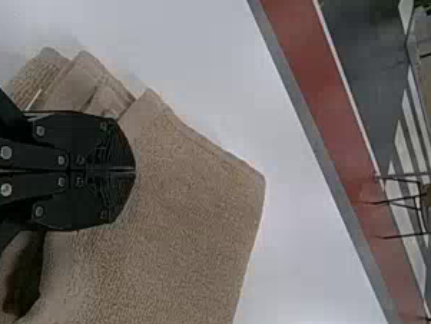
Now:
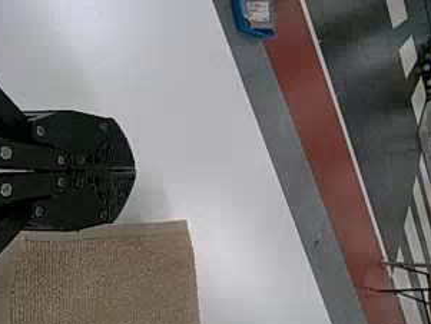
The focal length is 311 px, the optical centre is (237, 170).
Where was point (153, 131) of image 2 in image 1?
out of view
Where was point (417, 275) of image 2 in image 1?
[407, 185]
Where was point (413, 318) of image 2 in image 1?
[404, 225]
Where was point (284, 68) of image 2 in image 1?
out of view
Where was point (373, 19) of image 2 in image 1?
out of view
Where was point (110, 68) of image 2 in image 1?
out of view
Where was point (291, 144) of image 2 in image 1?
[277, 62]
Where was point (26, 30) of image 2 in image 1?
out of view
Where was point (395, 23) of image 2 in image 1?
out of view
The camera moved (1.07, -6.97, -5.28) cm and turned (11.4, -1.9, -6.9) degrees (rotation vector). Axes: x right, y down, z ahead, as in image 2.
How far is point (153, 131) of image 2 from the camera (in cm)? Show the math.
Match in image 1: out of view, so can't triangulate
Depth by eye ≈ 32.6 cm
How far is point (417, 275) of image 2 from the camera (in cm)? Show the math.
Match in image 1: (407, 185)
Lens distortion: small
With the camera's turn undone = (407, 185) rotated by (-11.4, 1.9, 6.9) degrees = (420, 272)
Parallax in x = 420 - 417 = 3 px, too small to triangulate
Depth by eye ≈ 418.2 cm
